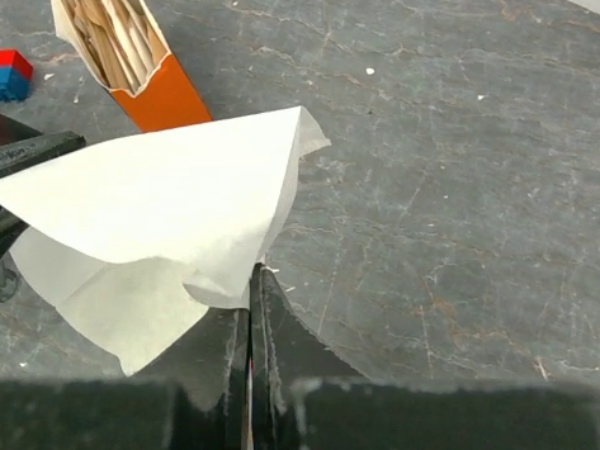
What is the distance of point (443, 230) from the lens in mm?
451

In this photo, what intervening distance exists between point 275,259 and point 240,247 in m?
0.336

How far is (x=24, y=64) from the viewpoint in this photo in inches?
21.03

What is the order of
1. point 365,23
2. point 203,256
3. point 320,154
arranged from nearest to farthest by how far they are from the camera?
point 203,256
point 320,154
point 365,23

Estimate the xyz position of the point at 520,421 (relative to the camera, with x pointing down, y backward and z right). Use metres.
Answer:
(0.011, -0.033, 0.013)

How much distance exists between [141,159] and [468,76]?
16.65 inches

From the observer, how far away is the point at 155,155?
128mm

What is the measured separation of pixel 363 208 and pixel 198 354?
385mm

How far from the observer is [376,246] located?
0.452 metres

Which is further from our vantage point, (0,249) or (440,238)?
(440,238)

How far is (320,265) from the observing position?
452 mm

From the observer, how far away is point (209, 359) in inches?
3.31

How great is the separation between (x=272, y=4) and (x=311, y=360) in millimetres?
514

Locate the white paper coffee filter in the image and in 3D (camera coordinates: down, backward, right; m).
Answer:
[154, 197], at (-0.006, -0.120, -0.033)

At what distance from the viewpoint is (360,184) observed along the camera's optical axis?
1.542 feet

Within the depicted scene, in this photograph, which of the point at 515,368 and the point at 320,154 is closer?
the point at 515,368

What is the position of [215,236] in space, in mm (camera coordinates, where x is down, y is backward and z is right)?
(2, -119, -19)

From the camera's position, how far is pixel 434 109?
484mm
